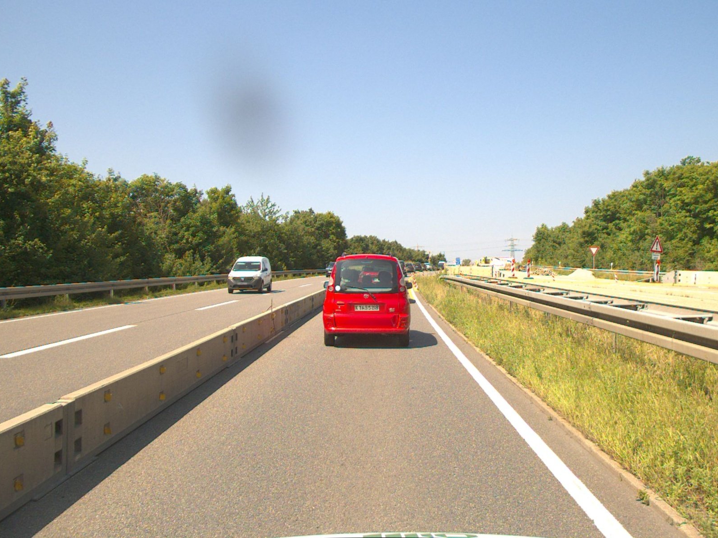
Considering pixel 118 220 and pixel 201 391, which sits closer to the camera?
pixel 201 391

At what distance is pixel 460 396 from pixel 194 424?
10.0 ft

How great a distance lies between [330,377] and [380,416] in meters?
2.56

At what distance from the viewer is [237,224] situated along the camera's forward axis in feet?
229

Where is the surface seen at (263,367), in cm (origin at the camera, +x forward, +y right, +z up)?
(1074, -141, -139)

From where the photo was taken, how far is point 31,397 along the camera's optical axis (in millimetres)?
8290

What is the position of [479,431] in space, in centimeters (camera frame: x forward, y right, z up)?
(663, 111, -142)

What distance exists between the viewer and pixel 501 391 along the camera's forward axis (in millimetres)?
8710

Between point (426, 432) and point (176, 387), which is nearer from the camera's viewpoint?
point (426, 432)

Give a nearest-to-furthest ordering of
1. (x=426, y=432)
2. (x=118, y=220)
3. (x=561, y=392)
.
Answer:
(x=426, y=432) < (x=561, y=392) < (x=118, y=220)

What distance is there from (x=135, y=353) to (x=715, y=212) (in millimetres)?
59077

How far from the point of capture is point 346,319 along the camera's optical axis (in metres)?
13.0

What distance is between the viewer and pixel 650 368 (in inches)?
301

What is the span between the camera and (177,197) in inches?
2141

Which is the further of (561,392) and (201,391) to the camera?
(201,391)

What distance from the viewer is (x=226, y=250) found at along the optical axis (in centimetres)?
5695

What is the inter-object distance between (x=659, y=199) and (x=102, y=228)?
208 feet

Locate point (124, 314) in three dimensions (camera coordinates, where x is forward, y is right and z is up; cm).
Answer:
(2116, -677, -126)

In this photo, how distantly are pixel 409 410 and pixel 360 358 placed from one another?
411cm

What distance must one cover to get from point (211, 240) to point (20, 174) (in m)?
29.3

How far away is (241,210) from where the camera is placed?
2583 inches

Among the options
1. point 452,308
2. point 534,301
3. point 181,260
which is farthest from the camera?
point 181,260

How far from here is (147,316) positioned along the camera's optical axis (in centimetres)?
2035
